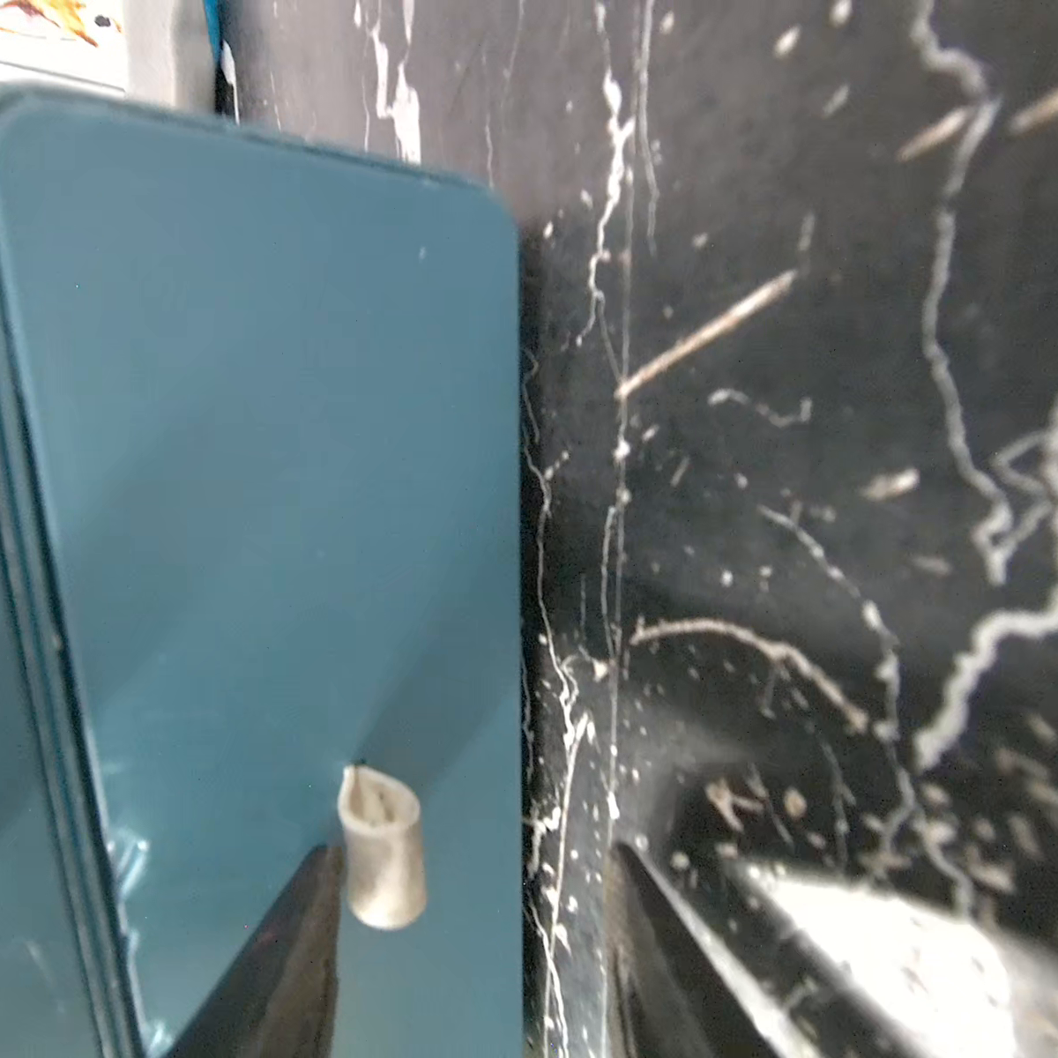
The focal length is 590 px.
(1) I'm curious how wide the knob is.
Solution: 1.1 cm
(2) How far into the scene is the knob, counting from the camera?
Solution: 8.6 cm
